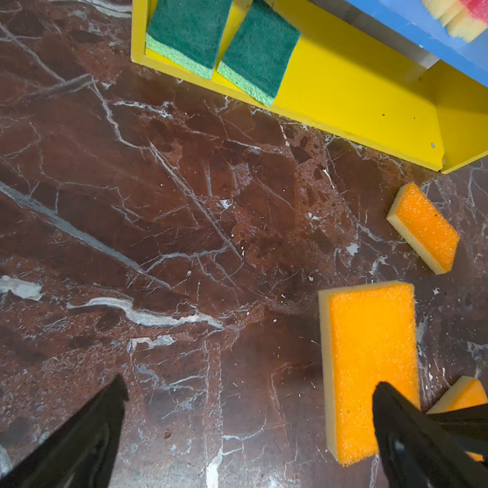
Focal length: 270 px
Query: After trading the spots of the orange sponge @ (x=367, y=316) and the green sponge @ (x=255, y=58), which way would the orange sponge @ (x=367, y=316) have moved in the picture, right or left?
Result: left
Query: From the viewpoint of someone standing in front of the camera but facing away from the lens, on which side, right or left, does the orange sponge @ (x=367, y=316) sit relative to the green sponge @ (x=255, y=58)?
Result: right
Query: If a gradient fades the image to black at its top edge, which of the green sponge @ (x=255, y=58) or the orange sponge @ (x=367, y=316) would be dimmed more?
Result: the green sponge
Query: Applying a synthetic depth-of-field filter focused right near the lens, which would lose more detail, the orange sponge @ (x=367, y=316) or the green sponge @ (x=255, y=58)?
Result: the green sponge
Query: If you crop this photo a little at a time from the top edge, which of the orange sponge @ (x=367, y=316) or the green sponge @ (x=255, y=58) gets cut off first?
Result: the green sponge
